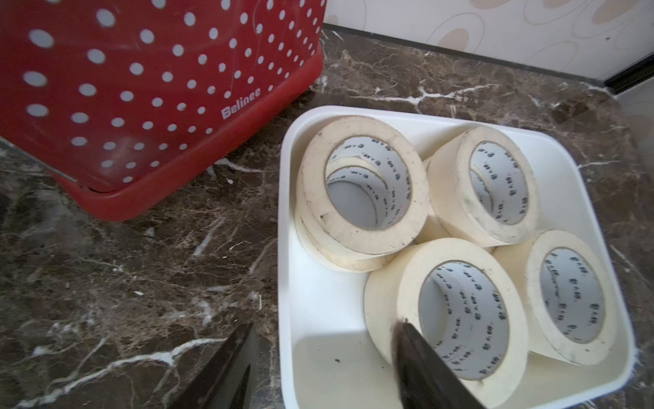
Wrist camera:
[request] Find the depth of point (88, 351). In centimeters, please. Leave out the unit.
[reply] 18.3
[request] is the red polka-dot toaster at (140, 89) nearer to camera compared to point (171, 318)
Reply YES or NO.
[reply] YES
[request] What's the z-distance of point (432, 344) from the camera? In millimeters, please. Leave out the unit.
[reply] 244
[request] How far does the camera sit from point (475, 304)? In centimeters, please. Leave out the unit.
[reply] 21.9
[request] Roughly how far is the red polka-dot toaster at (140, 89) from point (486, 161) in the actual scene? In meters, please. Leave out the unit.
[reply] 0.306
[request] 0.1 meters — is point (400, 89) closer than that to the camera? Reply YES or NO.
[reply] NO
